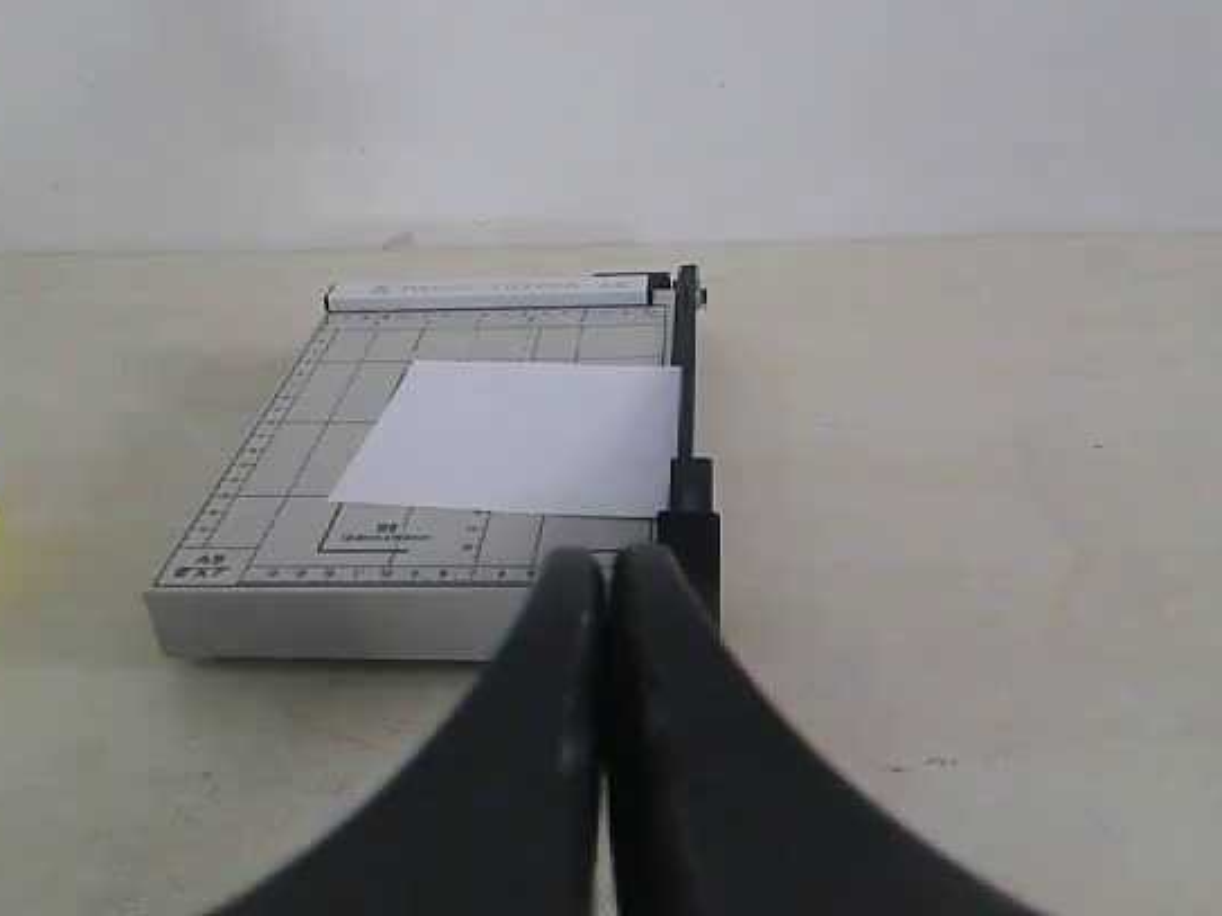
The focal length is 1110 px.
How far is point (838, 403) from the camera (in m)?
0.526
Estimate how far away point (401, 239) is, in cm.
71.7
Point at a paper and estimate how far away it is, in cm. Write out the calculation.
Pixel: (529, 437)
Opposite edges: (370, 432), (676, 443)
Span in the image = sqrt((676 - 370)**2 + (443 - 432)**2) = 306 px
Physical span ~ 12.7 cm
Depth = focal length * physical span / span in the image = 1110 * 12.7 / 306 = 46.1 cm
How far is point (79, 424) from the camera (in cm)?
55.2
